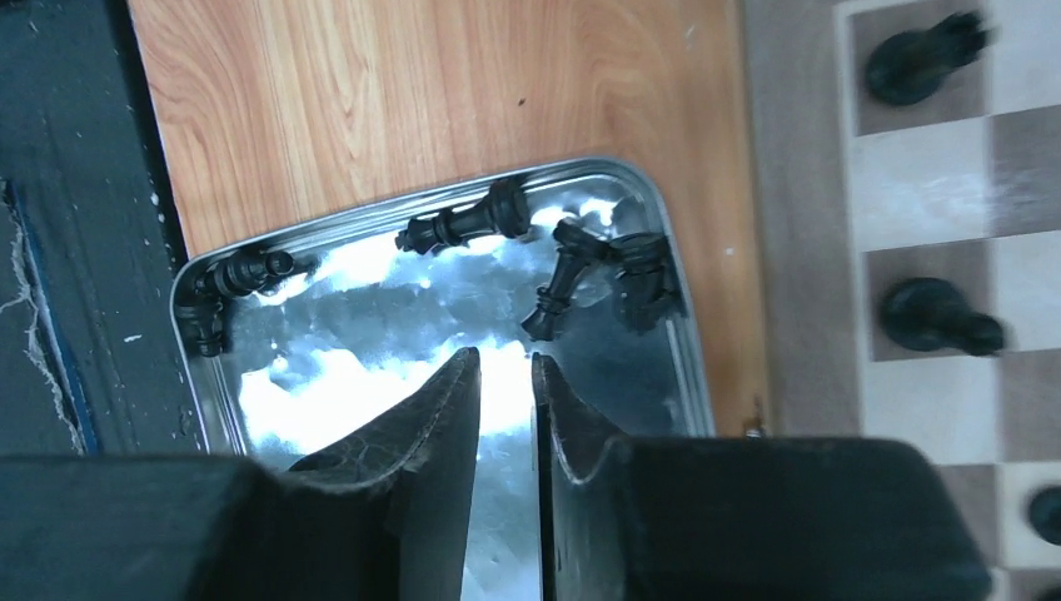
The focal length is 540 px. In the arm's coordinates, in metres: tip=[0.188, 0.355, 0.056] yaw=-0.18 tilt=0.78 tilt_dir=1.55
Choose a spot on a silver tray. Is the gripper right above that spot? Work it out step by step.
Silver tray: pixel (340, 337)
Spot straight below the gripper: (526, 337)
Offset right in the picture ~ -0.071 m
Offset up in the picture ~ -0.003 m
Picture right, in the arm's axes = (cos(yaw), sin(yaw)) = (cos(-0.18), sin(-0.18)) = (0.984, -0.179)
Picture up, in the arm's axes = (-sin(yaw), cos(yaw)) = (0.179, 0.984)
Move = offset right * picture right + offset up * picture up = -0.071 * (0.984, -0.179) + (-0.003) * (0.179, 0.984) = (-0.070, 0.010) m
Target = tip + move = (0.188, 0.355) + (-0.070, 0.010) = (0.118, 0.365) m
Length of the move = sqrt((-0.070)**2 + 0.010**2) = 0.071 m
Lined up (within 0.02 m)? 0.071 >= 0.02, so no
